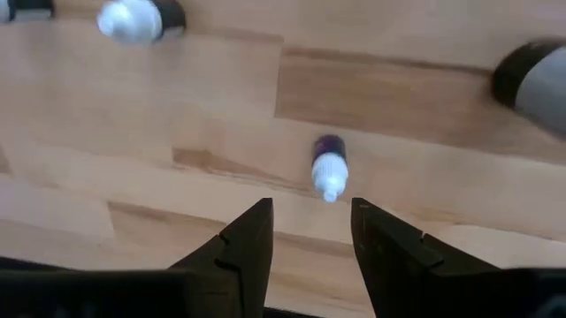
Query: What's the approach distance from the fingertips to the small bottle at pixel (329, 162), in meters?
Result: 0.035 m
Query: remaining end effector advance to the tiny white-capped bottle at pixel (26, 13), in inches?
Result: 2.2 in
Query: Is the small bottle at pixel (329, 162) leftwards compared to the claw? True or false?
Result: false
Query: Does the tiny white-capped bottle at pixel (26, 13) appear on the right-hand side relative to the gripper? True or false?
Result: false
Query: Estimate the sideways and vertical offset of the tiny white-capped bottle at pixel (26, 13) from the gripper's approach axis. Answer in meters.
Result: left 0.135 m, up 0.074 m
